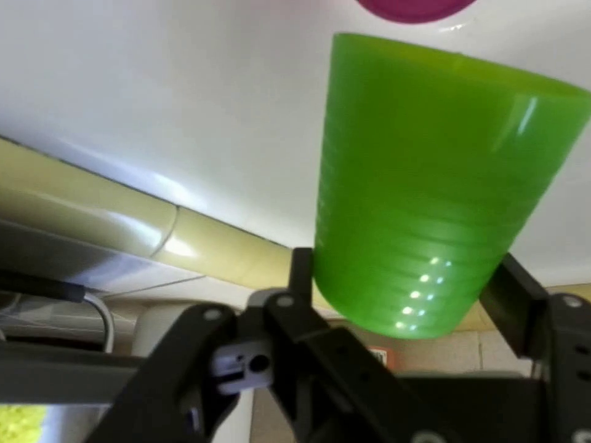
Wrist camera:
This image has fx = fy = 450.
Quick one: depth of the green cup seen at (445, 179) in millimeters? A rough figure will do. Use a full sentence. The green cup seen at (445, 179) lies at roughly 91 mm from the camera.
Identify whichever of the spot at pixel (10, 99) and the spot at pixel (340, 182) lies farther from the camera. Use a full sentence. For the spot at pixel (10, 99) versus the spot at pixel (340, 182), the deeper object is the spot at pixel (10, 99).
Estimate how far the green cup seen at (445, 179) lies from the spot at pixel (48, 258) in the physical scene. Report lengths in millimeters. A rough figure will do. Use a full sentence. A straight line from the spot at pixel (48, 258) to the green cup seen at (445, 179) would be 182 mm long.
